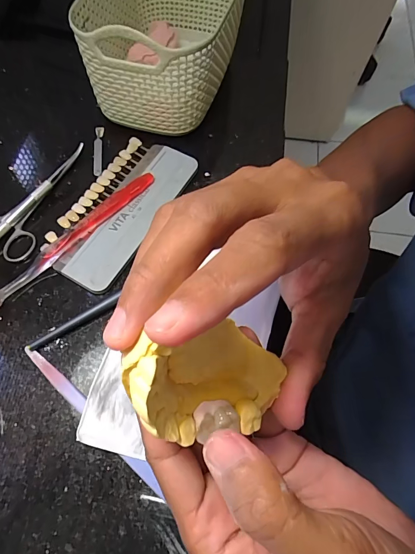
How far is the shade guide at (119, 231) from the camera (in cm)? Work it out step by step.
Opposite edges: (181, 152), (74, 283)
Real span: about 14.1 cm
Span in pixels = sqrt((181 - 74)^2 + (283 - 152)^2) = 169 px
Focal length: about 340 px
Depth = focal length * real span / span in pixels = 340 * 14.1 / 169 = 28.4 cm
